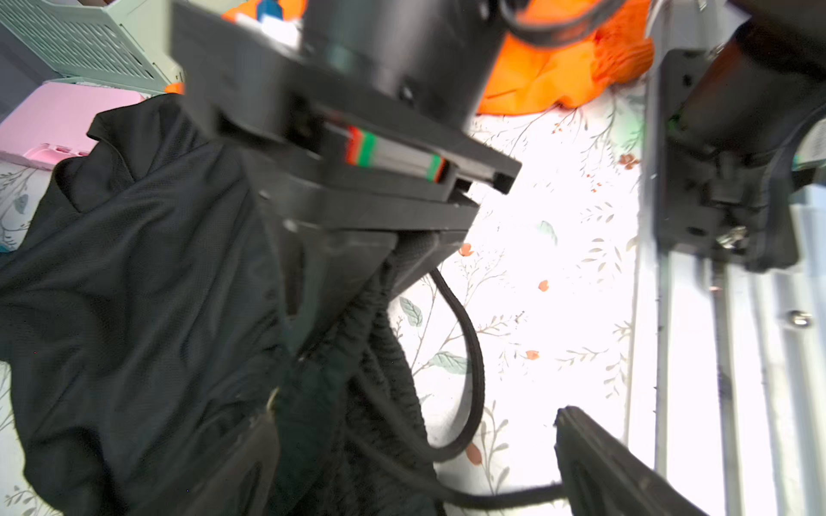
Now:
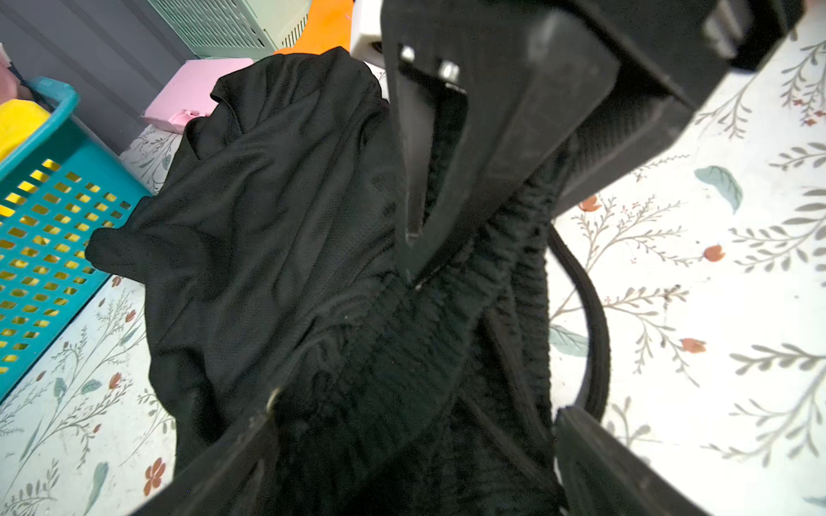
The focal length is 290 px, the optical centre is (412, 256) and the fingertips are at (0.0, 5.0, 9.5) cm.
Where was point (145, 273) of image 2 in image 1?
[8, 350]
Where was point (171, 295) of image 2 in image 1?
[49, 372]
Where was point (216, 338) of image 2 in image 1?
[114, 414]
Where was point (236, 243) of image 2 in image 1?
[134, 304]
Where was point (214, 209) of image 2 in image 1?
[100, 266]
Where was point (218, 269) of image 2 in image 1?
[112, 335]
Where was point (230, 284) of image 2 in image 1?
[129, 351]
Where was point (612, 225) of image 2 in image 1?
[482, 267]
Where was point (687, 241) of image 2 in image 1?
[528, 277]
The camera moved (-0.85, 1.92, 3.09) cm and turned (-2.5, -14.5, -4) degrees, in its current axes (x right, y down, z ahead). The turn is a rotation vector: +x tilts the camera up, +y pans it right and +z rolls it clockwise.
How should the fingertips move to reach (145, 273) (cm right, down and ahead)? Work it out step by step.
In image 1: (8, 350)
Lens distortion: small, but non-square pixels can throw off triangulation
Depth by eye ~ 21.4 cm
Right of the camera ~ -19.9 cm
Down from the camera ~ 1.2 cm
From the fingertips = (right, down, depth) - fingertips = (-19.9, 1.2, 21.4) - (0.0, 5.0, 9.5) = (-19.9, -3.8, 11.9) cm
Would the fingertips close on that exact spot? no
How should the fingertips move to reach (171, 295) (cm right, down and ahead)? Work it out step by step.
In image 1: (49, 372)
Lens distortion: small
Corrected for the turn = (49, 372) rotated by (2.5, 14.5, 4) degrees = (193, 317)
Shift in x = 193 - 171 = 22 px
Pixels from centre = 193 - 412 = -219 px
Depth = (focal length * move right - pixels from centre * move ahead) / shift = (290 * (-0.85) - (-219) * 3.09) / 22 = (-246.5 - (-676.71)) / 22 = 430.21 / 22 = 19.6 cm
Right of the camera ~ -16.4 cm
Down from the camera ~ 2.5 cm
From the fingertips = (right, down, depth) - fingertips = (-16.4, 2.5, 19.6) - (0.0, 5.0, 9.5) = (-16.4, -2.5, 10.1) cm
Would the fingertips close on that exact spot? no
